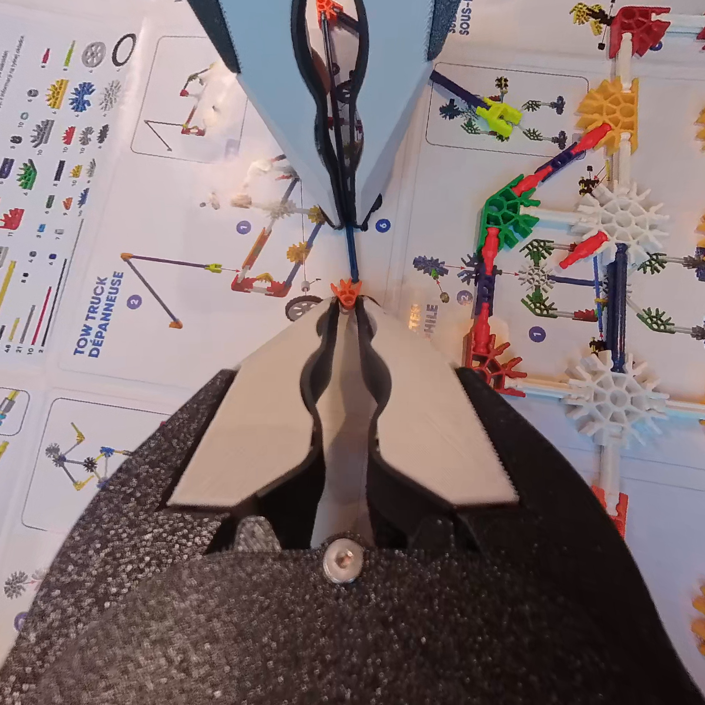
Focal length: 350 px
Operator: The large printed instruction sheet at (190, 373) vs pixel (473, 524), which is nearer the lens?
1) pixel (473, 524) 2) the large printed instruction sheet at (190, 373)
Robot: 1) pixel (473, 524)
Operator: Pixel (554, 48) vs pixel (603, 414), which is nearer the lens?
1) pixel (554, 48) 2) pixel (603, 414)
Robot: 2) pixel (603, 414)
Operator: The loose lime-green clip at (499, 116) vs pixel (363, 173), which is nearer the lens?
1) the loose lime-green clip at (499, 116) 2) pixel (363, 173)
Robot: 2) pixel (363, 173)
